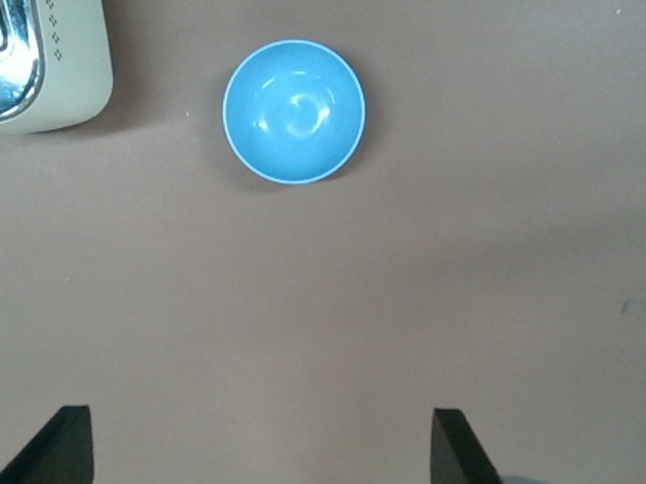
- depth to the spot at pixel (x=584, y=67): 587 millimetres.
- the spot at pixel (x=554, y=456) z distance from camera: 668 millimetres.
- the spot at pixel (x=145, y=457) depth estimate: 663 millimetres.
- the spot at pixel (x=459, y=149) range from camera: 602 millimetres.
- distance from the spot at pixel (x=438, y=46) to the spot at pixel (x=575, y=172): 193 millimetres.
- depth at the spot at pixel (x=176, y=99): 589 millimetres.
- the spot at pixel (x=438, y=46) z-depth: 582 millimetres.
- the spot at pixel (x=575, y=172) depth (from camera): 607 millimetres.
